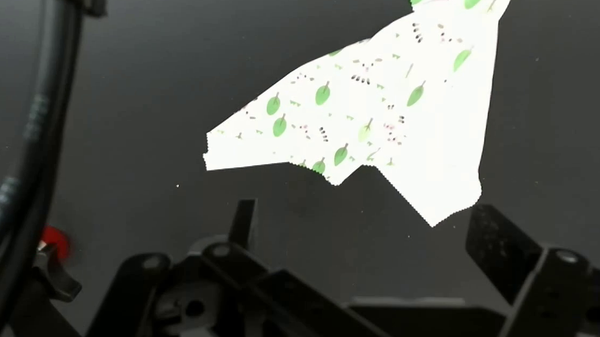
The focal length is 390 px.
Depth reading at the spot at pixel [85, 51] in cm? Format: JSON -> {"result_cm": 35.5}
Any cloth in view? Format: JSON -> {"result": true}
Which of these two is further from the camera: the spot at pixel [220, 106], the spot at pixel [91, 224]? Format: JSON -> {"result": "spot at pixel [91, 224]"}
